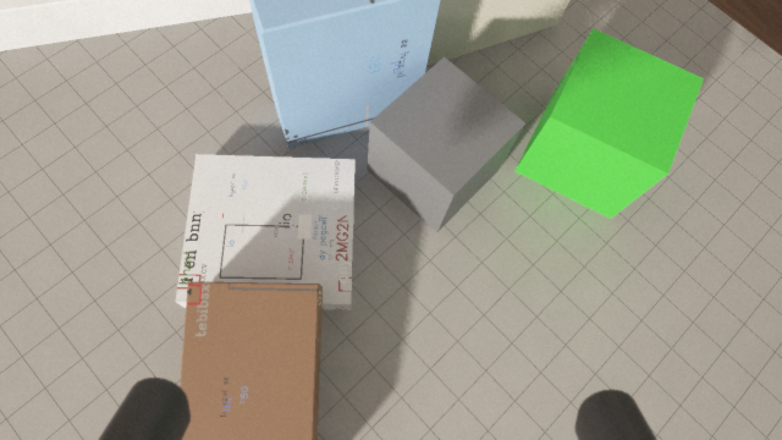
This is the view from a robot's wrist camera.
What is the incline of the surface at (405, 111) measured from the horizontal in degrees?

0 degrees

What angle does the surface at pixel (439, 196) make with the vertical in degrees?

0 degrees

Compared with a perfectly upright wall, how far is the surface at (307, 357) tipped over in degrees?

79 degrees

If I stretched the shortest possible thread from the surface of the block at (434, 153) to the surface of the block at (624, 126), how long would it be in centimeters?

0.8 cm

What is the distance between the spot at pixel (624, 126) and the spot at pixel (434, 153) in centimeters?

7.5 cm

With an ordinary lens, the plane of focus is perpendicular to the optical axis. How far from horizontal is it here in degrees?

21 degrees

